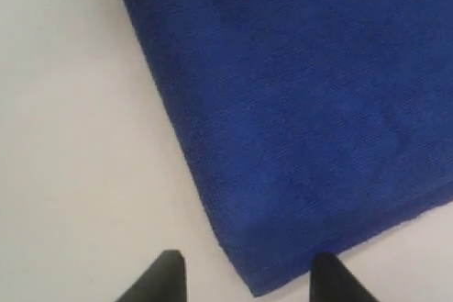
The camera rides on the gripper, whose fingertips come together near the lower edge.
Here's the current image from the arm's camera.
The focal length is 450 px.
Before approaching the blue towel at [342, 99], the arm must first move 0.037 m to the right and 0.035 m up.
Along the gripper's pointing direction, the blue towel lies ahead of the fingertips by 0.069 m.
